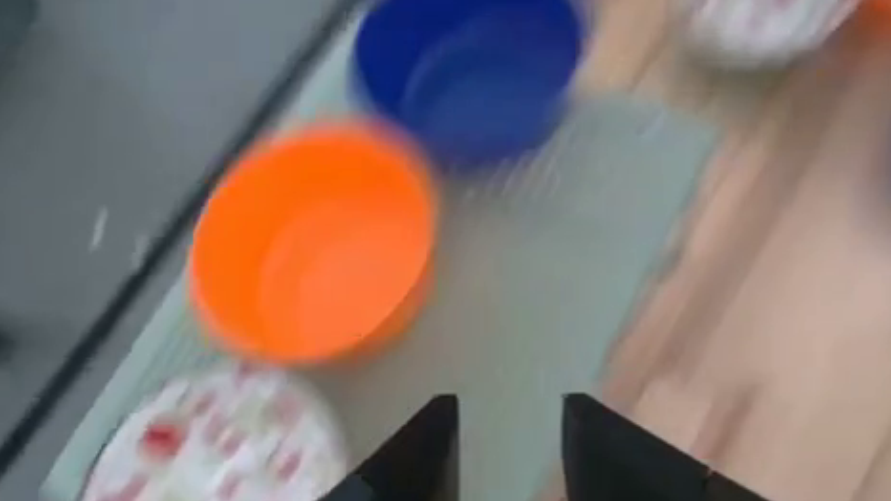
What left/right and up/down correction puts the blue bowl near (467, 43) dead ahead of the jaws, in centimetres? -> left: 0.6 centimeters / up: 8.3 centimeters
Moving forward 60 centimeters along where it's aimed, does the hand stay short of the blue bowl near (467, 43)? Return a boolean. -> false
